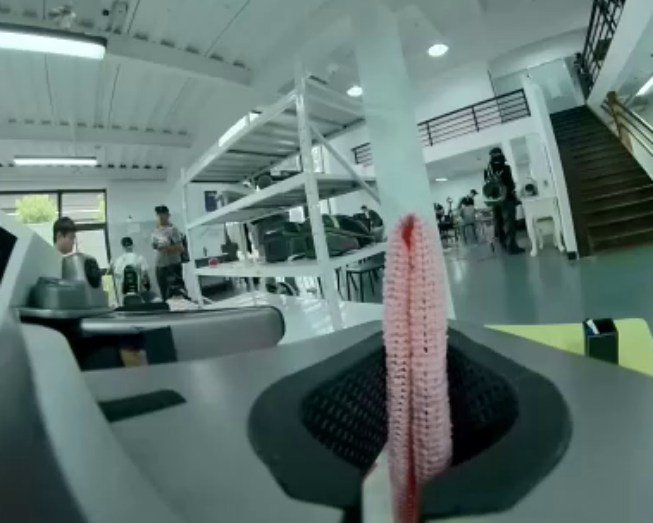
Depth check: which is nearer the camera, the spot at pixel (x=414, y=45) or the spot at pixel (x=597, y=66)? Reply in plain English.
The spot at pixel (x=597, y=66) is closer to the camera.
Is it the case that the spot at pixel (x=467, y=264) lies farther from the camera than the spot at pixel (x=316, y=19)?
yes
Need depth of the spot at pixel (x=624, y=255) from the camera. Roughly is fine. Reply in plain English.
Somewhere near 1.5 metres.
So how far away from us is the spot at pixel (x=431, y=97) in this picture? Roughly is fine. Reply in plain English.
Approximately 5.9 metres.
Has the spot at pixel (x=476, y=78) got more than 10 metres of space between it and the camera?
no
